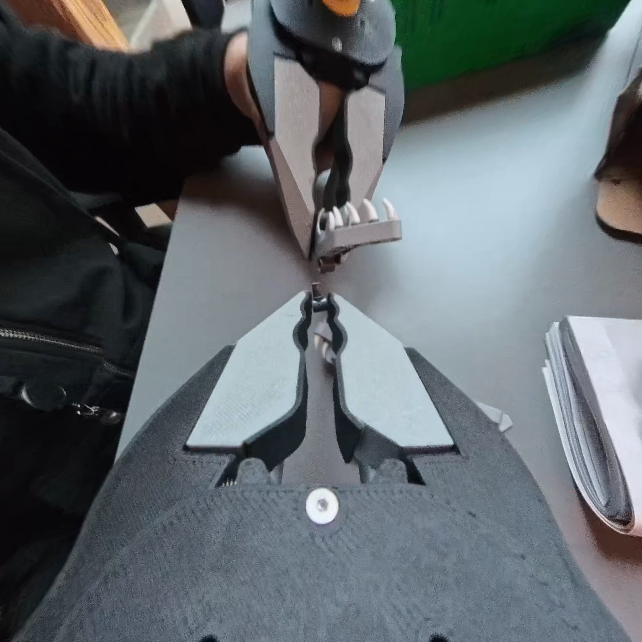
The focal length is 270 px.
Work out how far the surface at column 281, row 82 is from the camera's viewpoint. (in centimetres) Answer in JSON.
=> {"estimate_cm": 14.1}
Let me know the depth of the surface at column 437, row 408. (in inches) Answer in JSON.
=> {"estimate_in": 2.9}
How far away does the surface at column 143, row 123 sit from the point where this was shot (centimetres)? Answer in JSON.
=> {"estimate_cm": 25.5}
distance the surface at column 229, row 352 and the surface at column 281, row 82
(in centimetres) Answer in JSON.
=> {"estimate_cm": 14.5}
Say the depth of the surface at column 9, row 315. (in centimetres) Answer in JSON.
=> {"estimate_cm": 21.6}
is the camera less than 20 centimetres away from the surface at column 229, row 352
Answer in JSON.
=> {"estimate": true}
